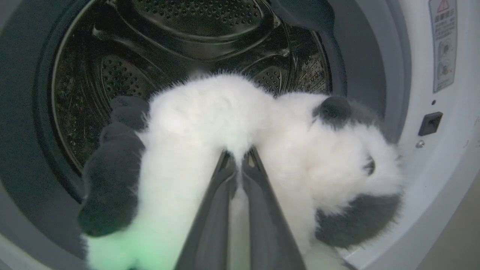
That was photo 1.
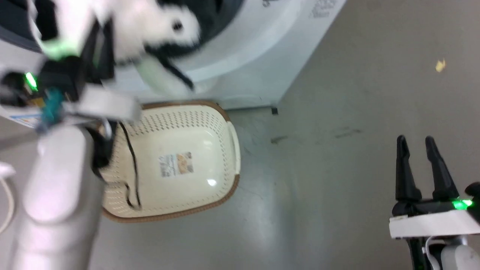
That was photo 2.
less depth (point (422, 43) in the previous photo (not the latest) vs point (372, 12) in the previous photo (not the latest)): point (372, 12) in the previous photo (not the latest)
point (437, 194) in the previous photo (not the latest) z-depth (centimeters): 20
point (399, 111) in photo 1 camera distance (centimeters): 15
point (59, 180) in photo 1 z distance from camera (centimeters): 18
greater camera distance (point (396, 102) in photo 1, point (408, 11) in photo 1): point (396, 102) in photo 1
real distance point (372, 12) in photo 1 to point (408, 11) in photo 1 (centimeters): 4
